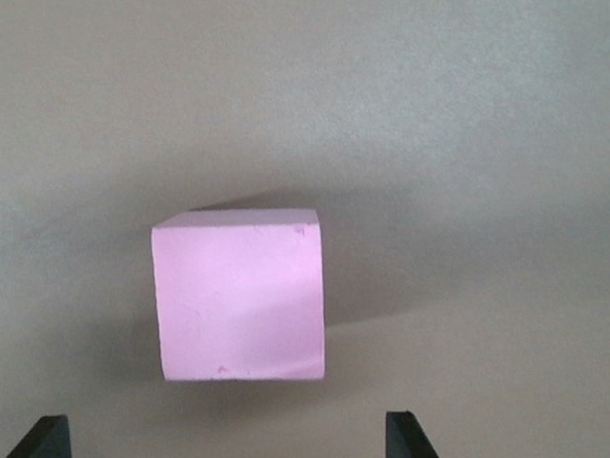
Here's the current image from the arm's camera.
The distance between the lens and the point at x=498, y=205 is 25.6 cm.
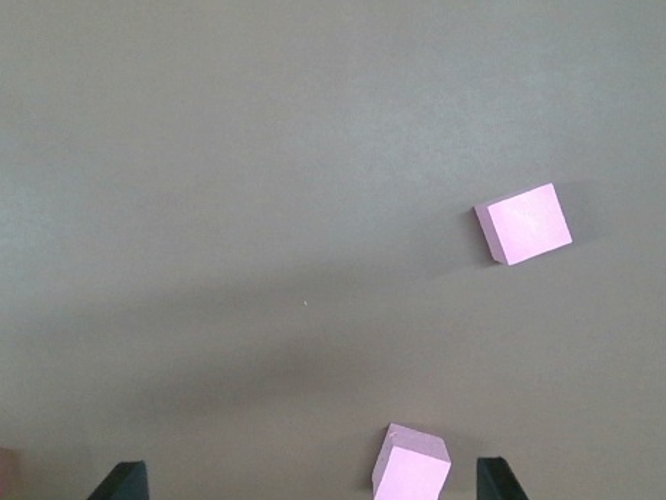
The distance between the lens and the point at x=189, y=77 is 57.2 cm.
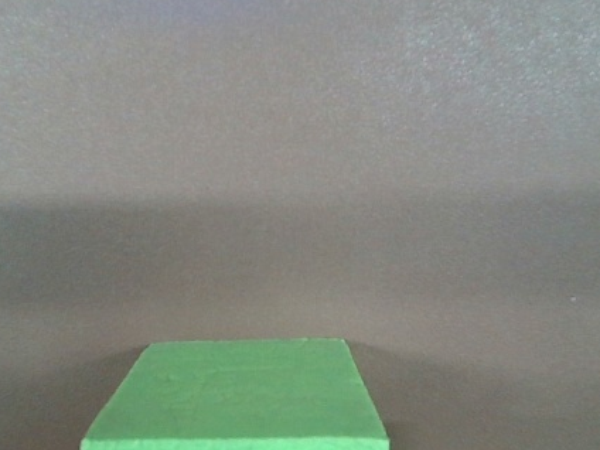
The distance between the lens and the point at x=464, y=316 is 16.4 cm.
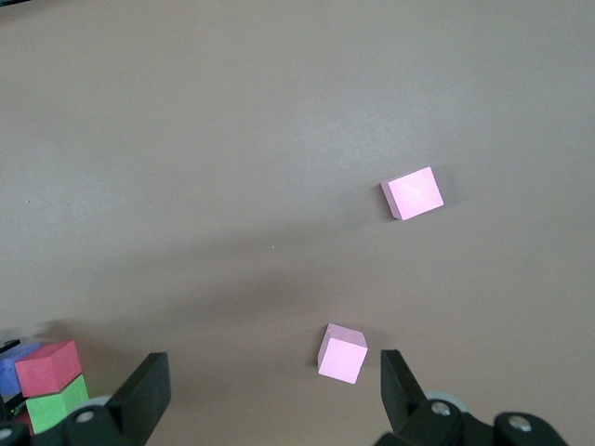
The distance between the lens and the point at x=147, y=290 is 60.6 cm.
